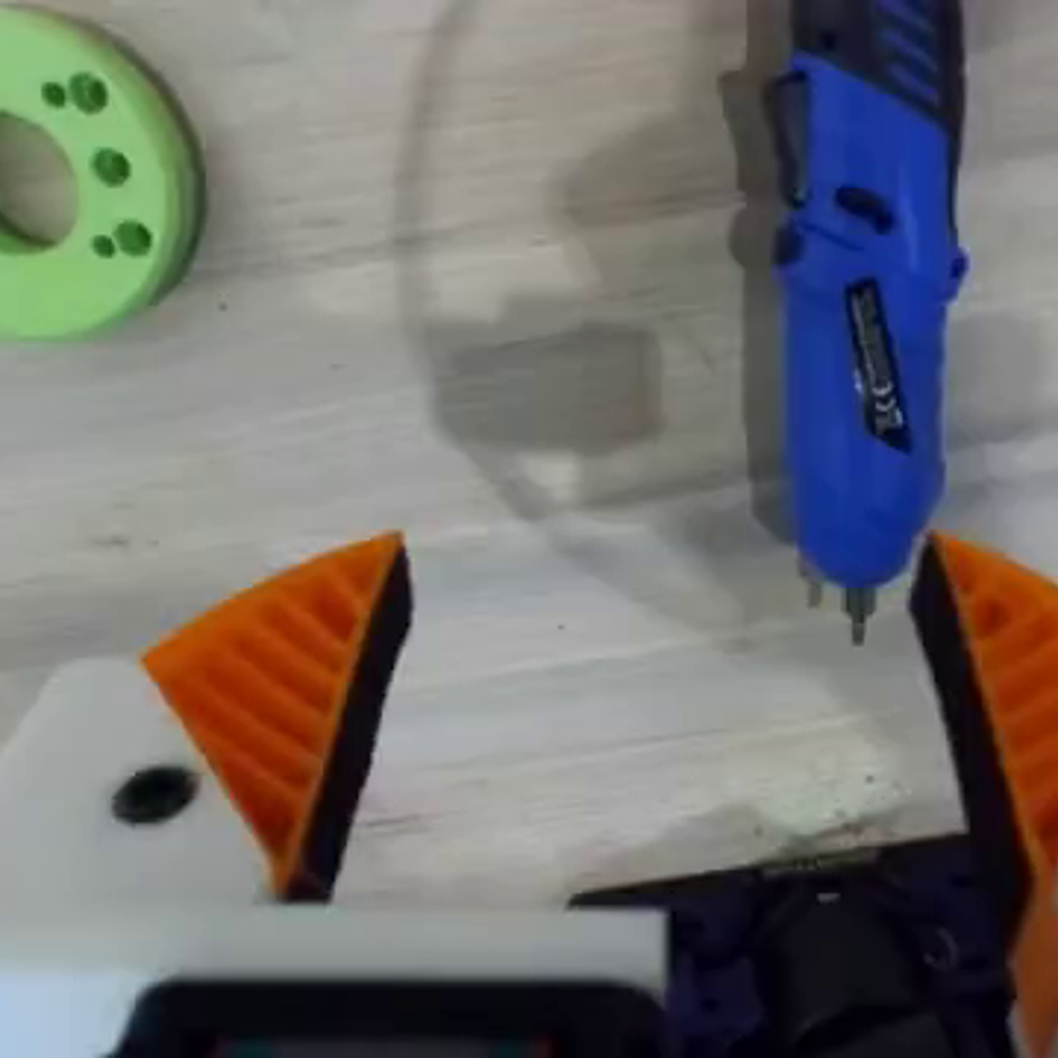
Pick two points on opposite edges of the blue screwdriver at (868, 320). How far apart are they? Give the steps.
True span: about 4.5 cm
Opposite edges: (786, 322), (944, 320)
Span in pixels = sqrt((944 - 786)^2 + (322 - 320)^2) = 158 px
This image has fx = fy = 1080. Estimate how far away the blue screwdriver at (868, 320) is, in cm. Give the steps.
Distance = focal length * true span / span in pixels = 1080 * 4.5 / 158 = 30.8 cm
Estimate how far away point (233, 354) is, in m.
0.333
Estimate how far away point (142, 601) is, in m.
0.361
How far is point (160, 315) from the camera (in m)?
0.328
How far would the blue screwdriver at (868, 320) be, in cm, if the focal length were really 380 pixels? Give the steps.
Distance = focal length * true span / span in pixels = 380 * 4.5 / 158 = 10.8 cm
